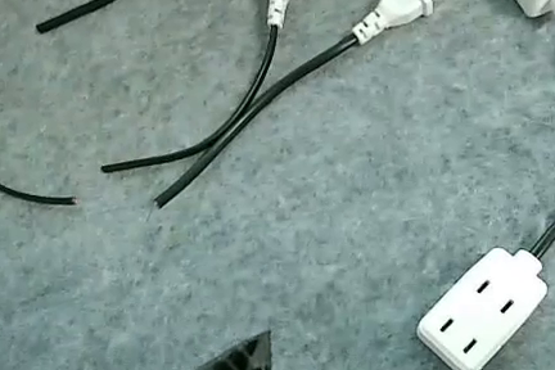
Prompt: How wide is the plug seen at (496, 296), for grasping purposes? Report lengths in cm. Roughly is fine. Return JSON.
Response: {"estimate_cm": 3}

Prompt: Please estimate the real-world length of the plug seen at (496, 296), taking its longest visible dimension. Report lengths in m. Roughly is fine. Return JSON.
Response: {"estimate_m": 0.06}

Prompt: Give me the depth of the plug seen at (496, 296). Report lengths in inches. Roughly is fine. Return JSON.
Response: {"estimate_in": 9}

